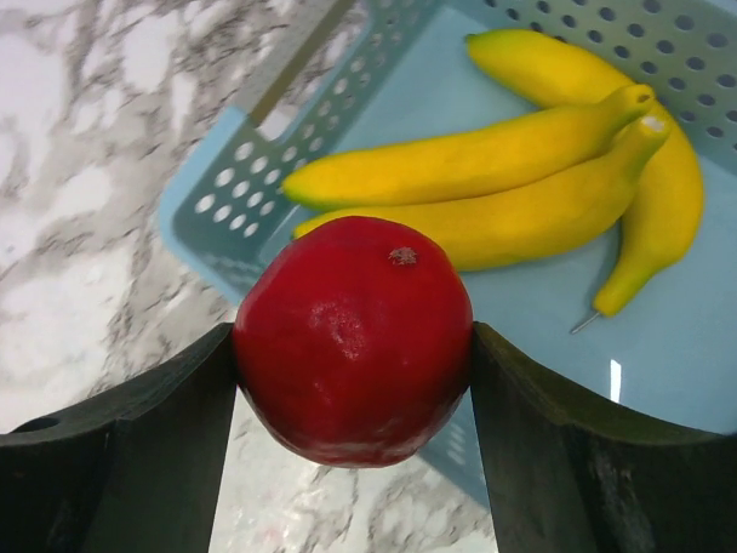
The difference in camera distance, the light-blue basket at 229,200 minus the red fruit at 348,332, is 4.3 inches.
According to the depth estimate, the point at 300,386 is 4.6 inches from the camera.
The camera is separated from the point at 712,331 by 9.5 inches.
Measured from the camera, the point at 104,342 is 11.5 inches away.
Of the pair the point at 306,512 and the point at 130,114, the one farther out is the point at 130,114.
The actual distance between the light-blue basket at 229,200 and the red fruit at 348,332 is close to 5.3 inches.
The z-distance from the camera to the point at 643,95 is 7.3 inches.
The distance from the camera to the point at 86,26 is 12.8 inches.
